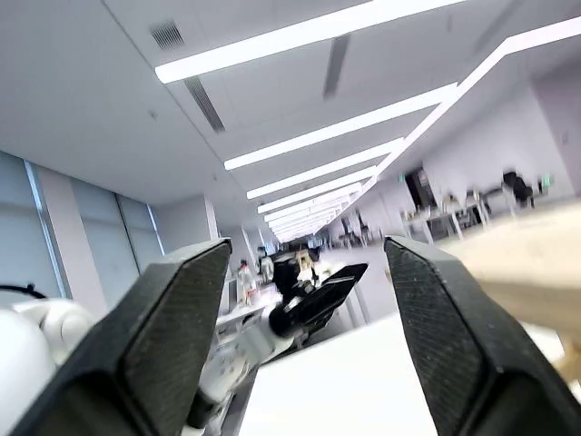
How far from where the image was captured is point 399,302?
0.298 feet

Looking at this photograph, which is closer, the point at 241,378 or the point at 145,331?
the point at 145,331

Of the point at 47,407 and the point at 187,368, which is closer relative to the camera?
the point at 47,407

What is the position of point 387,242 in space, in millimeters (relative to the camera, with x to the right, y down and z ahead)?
(32, 4, 101)

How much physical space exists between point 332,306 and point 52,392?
0.289 m

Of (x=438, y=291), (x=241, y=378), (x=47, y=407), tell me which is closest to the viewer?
(x=47, y=407)

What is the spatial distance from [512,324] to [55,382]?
0.088 meters

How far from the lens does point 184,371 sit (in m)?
0.071

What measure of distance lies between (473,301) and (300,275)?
11.92 inches

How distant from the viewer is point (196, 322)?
76 mm

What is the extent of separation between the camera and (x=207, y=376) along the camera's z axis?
0.339 m

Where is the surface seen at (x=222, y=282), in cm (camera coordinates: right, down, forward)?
(-2.6, 1.8, 9.5)

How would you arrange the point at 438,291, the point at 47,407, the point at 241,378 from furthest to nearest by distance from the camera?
the point at 241,378 > the point at 438,291 > the point at 47,407

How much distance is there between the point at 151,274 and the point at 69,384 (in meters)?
0.027

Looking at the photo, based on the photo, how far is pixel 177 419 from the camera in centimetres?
6.9

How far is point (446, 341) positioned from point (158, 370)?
6.5 cm

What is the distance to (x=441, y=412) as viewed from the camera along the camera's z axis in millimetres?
67

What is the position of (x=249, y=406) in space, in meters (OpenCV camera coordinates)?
(-0.115, 0.404, 0.637)

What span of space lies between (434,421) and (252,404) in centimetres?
68.4

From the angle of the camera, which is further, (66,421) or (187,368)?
(187,368)

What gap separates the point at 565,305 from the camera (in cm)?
13.9

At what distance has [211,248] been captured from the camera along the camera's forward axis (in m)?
0.088

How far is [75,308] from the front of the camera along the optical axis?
29.5 centimetres
